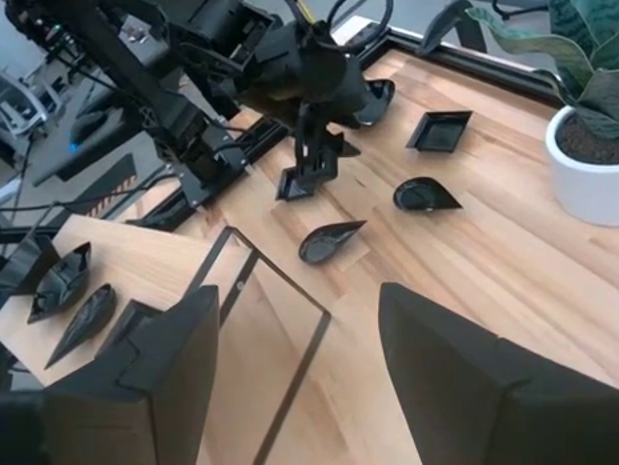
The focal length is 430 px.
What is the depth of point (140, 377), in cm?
6.0
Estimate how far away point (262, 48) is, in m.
0.417
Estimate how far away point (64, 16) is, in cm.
51.8
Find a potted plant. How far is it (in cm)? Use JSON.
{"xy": [618, 40], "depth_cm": 27.1}
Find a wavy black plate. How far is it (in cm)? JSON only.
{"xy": [61, 285], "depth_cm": 49.0}
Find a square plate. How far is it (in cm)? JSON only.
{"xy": [441, 127], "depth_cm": 53.5}
